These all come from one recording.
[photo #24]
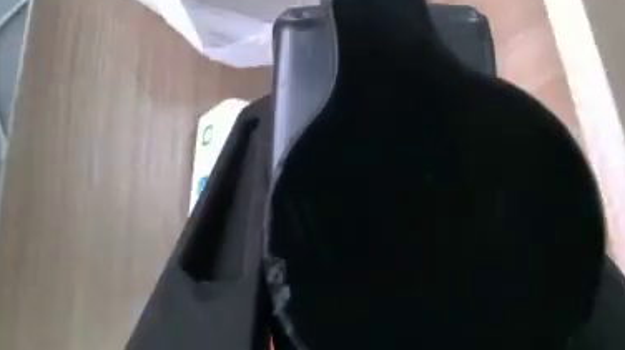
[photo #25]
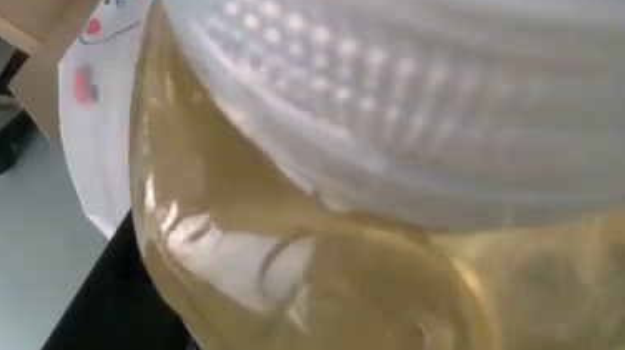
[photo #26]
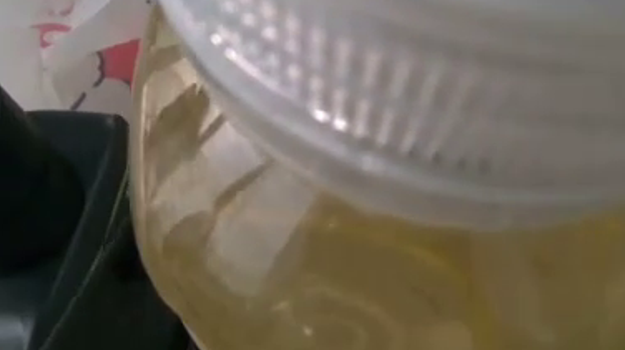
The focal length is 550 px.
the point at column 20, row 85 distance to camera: 7.6 inches
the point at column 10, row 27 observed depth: 7.0 inches
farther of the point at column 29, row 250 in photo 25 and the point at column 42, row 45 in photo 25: The point at column 29, row 250 in photo 25
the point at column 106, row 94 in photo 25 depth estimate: 14.9 inches
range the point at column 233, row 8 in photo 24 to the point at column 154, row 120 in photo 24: 6.2 inches
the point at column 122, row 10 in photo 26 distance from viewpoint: 8.0 inches
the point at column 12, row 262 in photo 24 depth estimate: 14.4 inches
